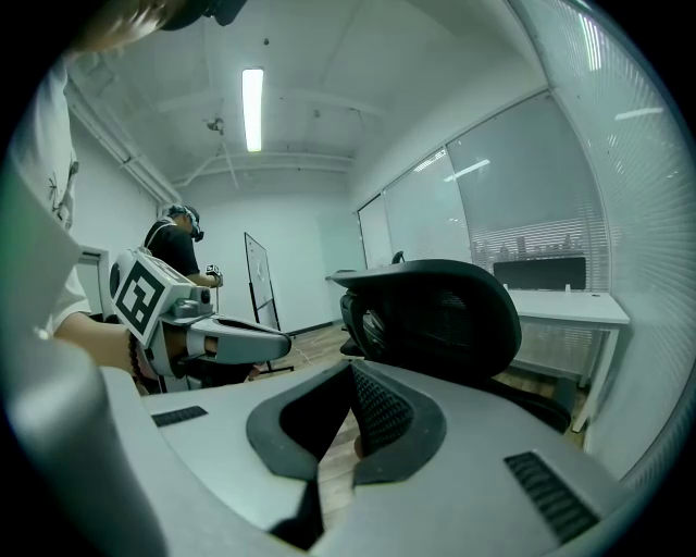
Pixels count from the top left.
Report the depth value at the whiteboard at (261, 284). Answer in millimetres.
2112 mm
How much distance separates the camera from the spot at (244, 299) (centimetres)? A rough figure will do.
272 cm
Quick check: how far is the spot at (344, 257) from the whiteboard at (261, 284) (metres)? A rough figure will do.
1.81 m
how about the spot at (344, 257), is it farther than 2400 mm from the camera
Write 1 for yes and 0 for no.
1
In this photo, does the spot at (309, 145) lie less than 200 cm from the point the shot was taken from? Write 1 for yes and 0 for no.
0
